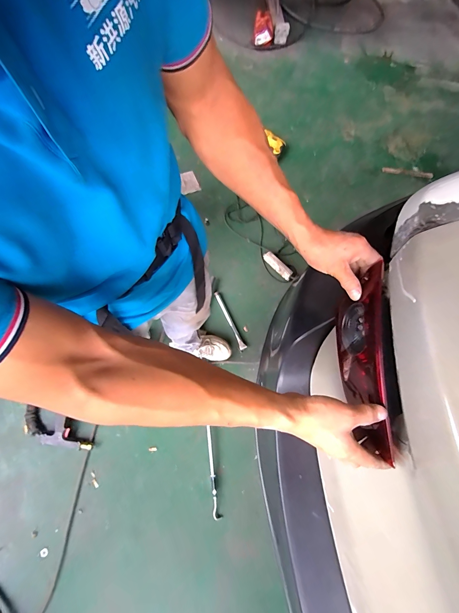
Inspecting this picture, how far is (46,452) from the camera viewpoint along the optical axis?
1.118m

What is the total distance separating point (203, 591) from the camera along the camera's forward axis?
41.39 inches

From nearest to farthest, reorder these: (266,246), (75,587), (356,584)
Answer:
1. (356,584)
2. (75,587)
3. (266,246)

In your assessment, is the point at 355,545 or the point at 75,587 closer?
the point at 355,545

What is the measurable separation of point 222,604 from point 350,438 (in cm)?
124.1

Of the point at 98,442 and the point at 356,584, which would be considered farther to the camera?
the point at 98,442

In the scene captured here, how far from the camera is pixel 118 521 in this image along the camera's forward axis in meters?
1.066

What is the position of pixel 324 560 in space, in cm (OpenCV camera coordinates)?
(17.4, 46.6, 50.3)

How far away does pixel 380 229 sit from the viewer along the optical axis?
579mm

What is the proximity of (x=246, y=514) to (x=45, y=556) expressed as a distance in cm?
76.6

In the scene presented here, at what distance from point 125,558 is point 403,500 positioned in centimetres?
115.3

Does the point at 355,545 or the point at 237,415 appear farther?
the point at 355,545

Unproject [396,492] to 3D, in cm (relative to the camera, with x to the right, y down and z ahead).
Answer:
(23.8, 26.5, 39.0)

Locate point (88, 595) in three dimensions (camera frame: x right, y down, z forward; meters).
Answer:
(-0.512, 1.050, 0.999)

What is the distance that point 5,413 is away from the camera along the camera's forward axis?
1.149 metres

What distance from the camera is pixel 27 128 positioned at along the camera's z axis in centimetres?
15.8

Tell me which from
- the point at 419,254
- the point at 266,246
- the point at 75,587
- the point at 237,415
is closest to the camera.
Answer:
the point at 237,415

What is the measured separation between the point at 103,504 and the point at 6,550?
0.371m

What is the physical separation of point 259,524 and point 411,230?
1218 millimetres

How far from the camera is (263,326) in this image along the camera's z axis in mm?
1390

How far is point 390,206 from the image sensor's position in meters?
0.490

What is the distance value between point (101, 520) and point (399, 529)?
1.119 metres

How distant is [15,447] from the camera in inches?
44.14
